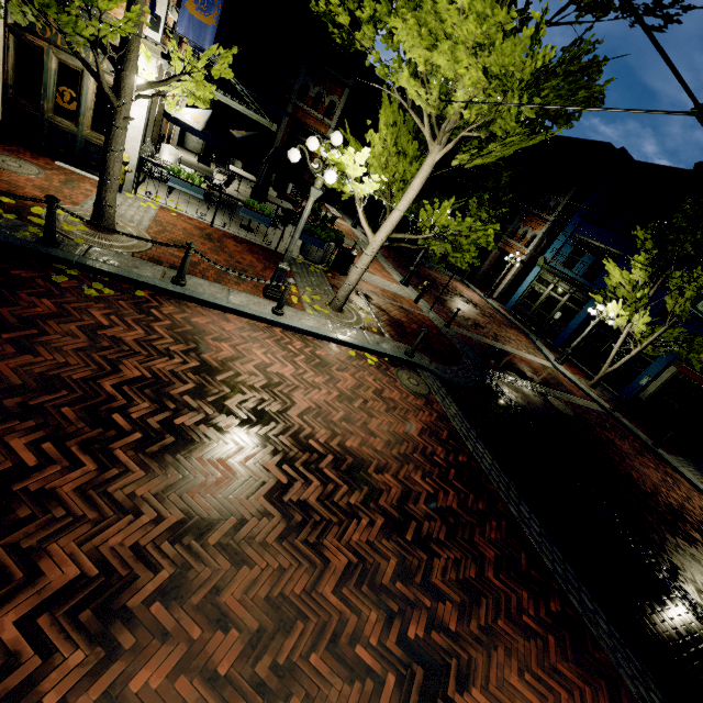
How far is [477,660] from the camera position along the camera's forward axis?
371 cm

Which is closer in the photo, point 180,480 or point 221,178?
point 180,480

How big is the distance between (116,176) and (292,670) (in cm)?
810

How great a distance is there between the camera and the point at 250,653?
113 inches

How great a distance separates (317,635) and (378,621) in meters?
0.69

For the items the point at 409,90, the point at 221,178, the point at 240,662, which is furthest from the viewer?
the point at 221,178

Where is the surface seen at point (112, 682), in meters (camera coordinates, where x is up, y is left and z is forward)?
(-2.26, 1.63, 2.40)

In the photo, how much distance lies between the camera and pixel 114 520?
3.19 metres

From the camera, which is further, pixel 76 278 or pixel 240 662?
pixel 76 278

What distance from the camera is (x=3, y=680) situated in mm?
2197

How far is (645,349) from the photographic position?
52.5 ft

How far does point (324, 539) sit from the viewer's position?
401 cm

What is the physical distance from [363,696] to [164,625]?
1771 mm

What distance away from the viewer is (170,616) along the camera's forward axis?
2.82 metres

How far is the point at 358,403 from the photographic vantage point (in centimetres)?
663

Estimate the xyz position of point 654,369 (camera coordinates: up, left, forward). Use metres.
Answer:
(-0.92, -15.28, 17.75)

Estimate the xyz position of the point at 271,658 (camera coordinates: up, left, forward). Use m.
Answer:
(-2.54, 0.66, 2.91)

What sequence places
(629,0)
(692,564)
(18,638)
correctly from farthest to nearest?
(692,564) → (18,638) → (629,0)

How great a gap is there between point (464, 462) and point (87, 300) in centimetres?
697

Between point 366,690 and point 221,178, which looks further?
point 221,178

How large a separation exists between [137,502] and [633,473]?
12959mm

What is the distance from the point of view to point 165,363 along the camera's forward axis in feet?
16.7

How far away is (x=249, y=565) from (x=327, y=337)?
17.2 feet
